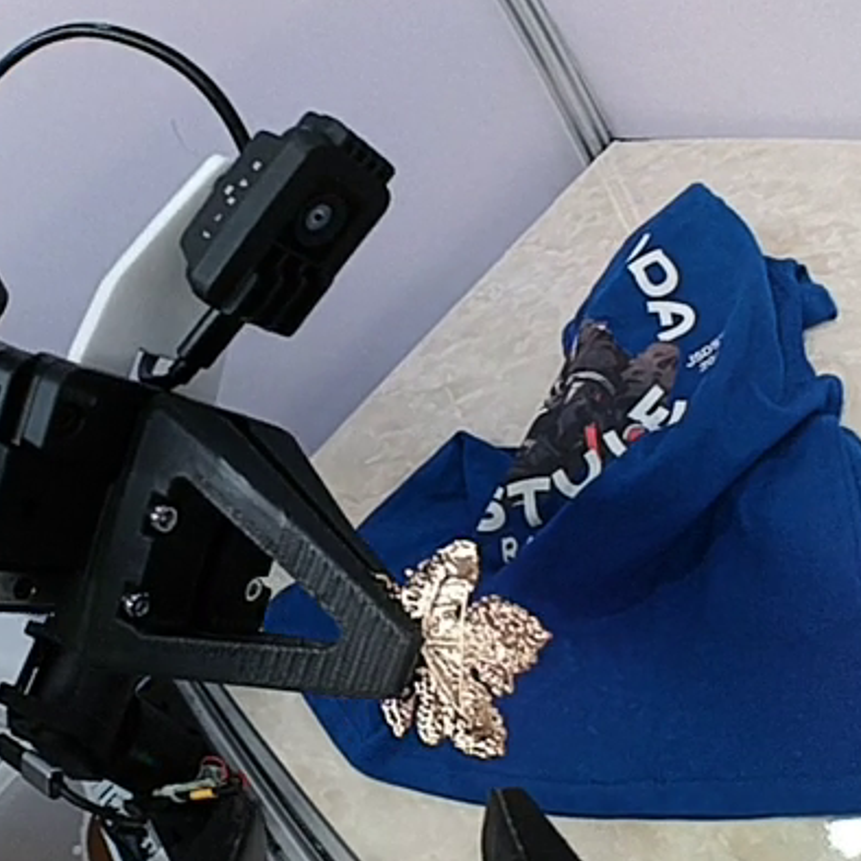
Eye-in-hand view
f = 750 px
quick one: does the garment @ [709, 545] move right or left to get to the small gold metal brooch @ [486, 643]?
A: right
B: left
Answer:
B
With the camera as the reference point, is the small gold metal brooch @ [486, 643] farther or closer than the garment @ [709, 545]?
A: closer
B: farther
Answer:
A
